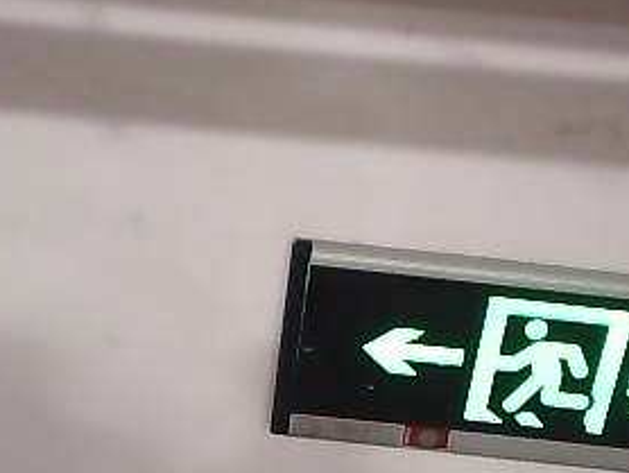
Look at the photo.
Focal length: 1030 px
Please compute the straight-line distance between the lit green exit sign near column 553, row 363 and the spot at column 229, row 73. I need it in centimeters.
Best guess: 31.1 cm.
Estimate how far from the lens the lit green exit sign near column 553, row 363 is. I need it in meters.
The depth is 0.742 m.
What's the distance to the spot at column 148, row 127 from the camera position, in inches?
Roughly 26.6 in from the viewpoint.
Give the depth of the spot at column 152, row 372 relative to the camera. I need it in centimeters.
I'd estimate 74.9 cm.
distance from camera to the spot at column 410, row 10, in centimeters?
Roughly 64.7 cm.
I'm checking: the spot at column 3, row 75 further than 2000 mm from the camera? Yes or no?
no
